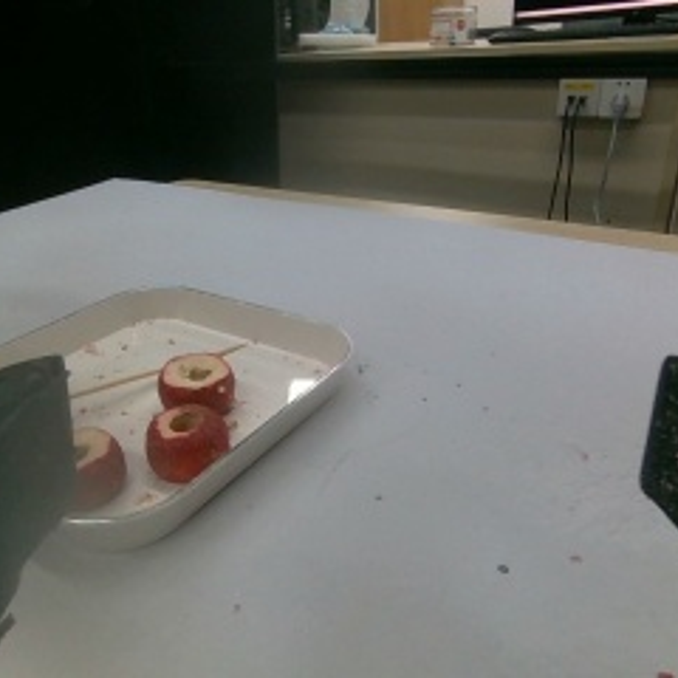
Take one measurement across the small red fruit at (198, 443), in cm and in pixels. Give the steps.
Actual span ≈ 2.7 cm
Endpoints: (148, 443), (227, 443)
Apparent span = 227 - 148 = 79 px
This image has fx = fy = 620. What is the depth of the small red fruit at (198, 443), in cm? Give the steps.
Depth = focal length · actual span / apparent span = 620 · 2.7 / 79 = 21.2 cm
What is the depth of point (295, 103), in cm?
173.6
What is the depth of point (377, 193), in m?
1.694
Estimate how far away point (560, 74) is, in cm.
133.4
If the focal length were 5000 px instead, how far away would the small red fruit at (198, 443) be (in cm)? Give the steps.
Depth = focal length · actual span / apparent span = 5000 · 2.7 / 79 = 170.9 cm
